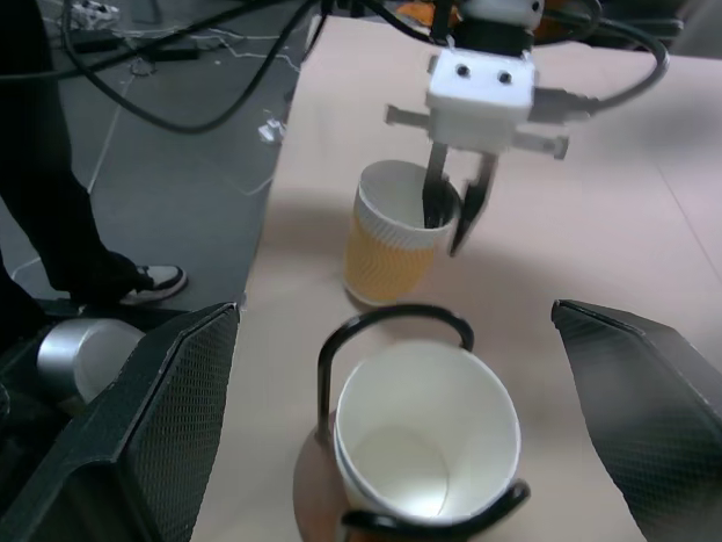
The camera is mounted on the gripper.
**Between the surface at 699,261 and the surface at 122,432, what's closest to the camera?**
The surface at 122,432.

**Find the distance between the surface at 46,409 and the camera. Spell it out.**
Three hundred forty-nine millimetres.

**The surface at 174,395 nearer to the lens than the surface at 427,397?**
Yes.

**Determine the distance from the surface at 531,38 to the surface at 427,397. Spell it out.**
One hundred ninety-two millimetres.

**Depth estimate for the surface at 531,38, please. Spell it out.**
Two hundred forty millimetres.

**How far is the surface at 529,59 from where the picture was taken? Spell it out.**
Two hundred twenty-nine millimetres.

